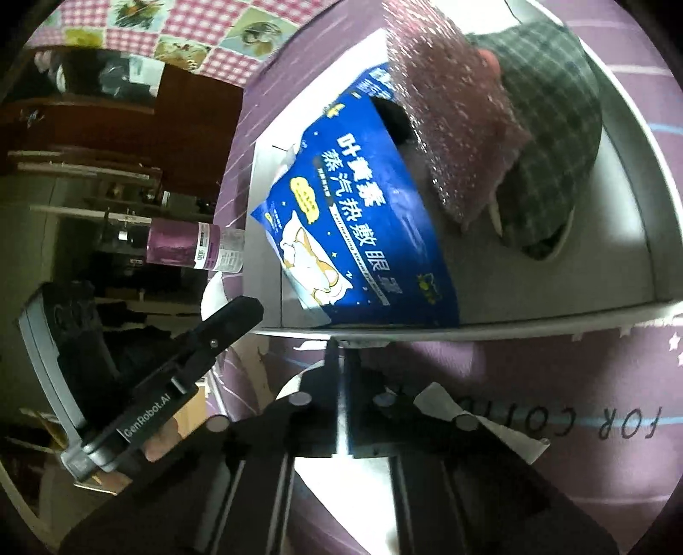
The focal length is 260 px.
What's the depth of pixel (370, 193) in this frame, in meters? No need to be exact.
0.10 m.
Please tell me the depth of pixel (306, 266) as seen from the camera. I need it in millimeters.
159 mm.
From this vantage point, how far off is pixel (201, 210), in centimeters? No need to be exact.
211 cm.
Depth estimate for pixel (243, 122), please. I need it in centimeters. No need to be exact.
44 cm.
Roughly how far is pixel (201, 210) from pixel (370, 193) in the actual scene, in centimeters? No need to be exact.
246 cm.
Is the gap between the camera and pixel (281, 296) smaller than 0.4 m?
Yes.
